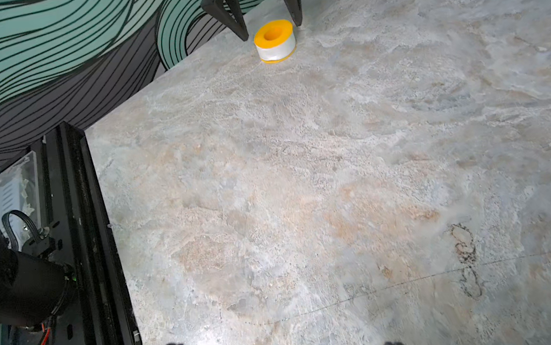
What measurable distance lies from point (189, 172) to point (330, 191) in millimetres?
181

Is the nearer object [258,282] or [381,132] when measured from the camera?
[258,282]

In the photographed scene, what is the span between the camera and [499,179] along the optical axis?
0.808ft

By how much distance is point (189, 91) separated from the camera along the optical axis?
44.7 cm

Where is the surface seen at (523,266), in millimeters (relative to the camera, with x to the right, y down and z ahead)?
(188, 66, 208)

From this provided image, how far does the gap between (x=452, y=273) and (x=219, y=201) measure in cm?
23.2

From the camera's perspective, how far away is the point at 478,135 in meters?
0.272

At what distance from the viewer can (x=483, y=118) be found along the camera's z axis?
281mm

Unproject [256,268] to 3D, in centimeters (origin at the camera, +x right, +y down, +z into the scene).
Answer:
(-1.8, 8.6, 26.7)

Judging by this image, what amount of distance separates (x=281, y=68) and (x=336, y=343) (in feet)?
1.073

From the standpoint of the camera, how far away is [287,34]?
16.09 inches

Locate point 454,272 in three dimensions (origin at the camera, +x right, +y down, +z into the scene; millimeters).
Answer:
(142, 74, 218)

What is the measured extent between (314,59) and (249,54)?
110mm

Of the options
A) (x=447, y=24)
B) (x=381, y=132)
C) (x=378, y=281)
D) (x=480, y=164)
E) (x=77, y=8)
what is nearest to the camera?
(x=378, y=281)

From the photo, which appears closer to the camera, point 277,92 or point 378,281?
point 378,281

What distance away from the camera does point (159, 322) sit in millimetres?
269

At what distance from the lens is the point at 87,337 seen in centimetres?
27.2

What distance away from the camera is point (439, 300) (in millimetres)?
211

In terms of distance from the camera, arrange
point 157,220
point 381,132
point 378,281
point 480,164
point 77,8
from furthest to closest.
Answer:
1. point 77,8
2. point 157,220
3. point 381,132
4. point 480,164
5. point 378,281

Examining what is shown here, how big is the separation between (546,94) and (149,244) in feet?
1.415

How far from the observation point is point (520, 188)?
23.7cm

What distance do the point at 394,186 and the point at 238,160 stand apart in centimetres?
17.7

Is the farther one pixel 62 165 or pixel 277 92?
pixel 62 165
